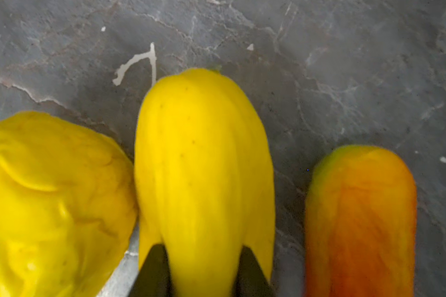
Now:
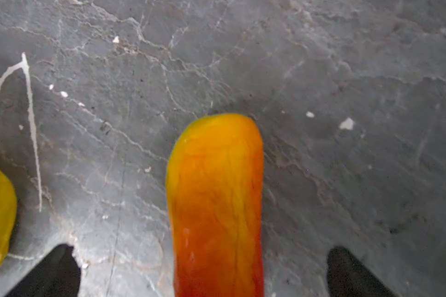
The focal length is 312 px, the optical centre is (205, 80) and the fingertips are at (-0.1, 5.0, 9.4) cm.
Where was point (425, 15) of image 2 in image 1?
out of view
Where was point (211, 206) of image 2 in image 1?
[375, 244]
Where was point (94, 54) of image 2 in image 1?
[226, 58]
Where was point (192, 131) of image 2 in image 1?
[347, 160]
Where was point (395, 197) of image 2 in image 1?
out of view
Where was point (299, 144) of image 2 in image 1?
[429, 187]
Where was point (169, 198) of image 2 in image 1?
[322, 225]
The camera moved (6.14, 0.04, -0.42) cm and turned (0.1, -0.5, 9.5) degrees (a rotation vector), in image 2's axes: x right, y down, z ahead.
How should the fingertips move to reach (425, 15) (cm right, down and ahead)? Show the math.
Match in image 1: out of view, so can't triangulate
Estimated depth ≈ 13.7 cm
Right of the camera ≈ 9.7 cm
Down from the camera ≈ -2.7 cm
From the fingertips = (right, down, depth) − fingertips = (9.7, -2.7, 13.7) − (-0.1, 5.0, 9.4) = (9.8, -7.7, 4.3) cm
Between the fingers? no
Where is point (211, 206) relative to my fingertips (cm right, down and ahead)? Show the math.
Match in image 1: (375, 244)
Lens distortion: small
Without the rotation = (375, 244) rotated by (-0.1, 0.5, -9.5) degrees = (404, 215)
Disparity in x = 404 − 211 = 193 px
Pixels from centre = 404 − 205 = 199 px
Depth = (focal length × move right − pixels from centre × move ahead) / disparity = (312 × 6.14 − 199 × (-0.42)) / 193 = (1915.68 − (-83.58)) / 193 = 1999.26 / 193 = 10.4 cm
Right of the camera ≈ 0.2 cm
Down from the camera ≈ 4.0 cm
From the fingertips = (right, down, depth) − fingertips = (0.2, 4.0, 10.4) − (-0.1, 5.0, 9.4) = (0.3, -1.0, 1.0) cm
Between the fingers? maybe
